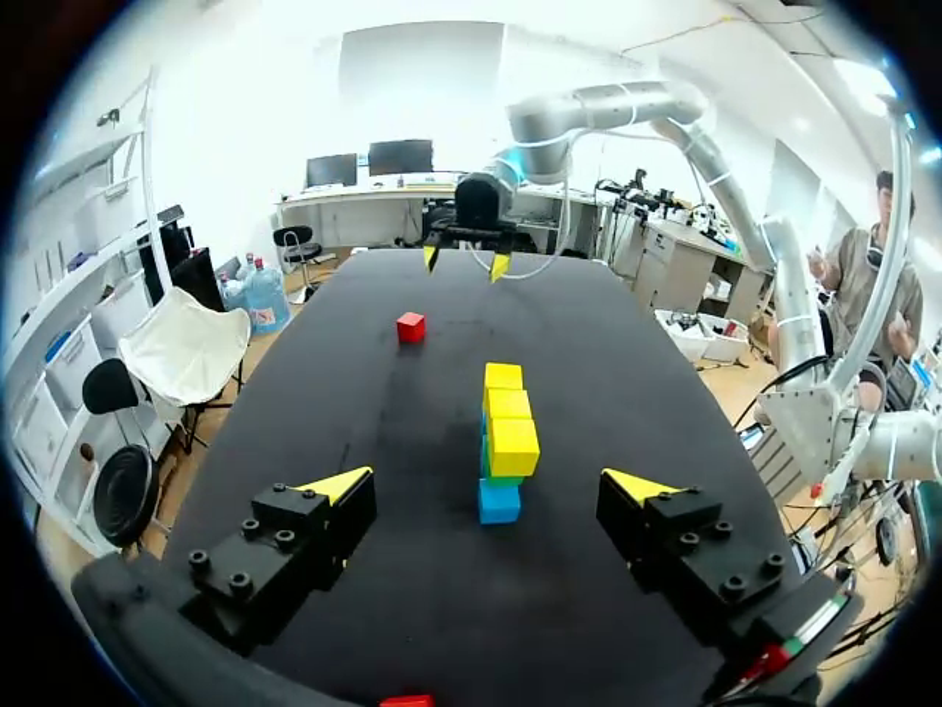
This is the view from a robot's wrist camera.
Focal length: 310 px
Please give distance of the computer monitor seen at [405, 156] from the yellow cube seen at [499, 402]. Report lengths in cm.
approximately 308.6 cm
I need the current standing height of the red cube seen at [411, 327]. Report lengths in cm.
approximately 3.1 cm
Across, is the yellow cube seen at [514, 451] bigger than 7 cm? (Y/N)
N
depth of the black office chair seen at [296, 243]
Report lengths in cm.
approximately 177.2 cm
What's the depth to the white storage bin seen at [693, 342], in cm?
approximately 172.6 cm
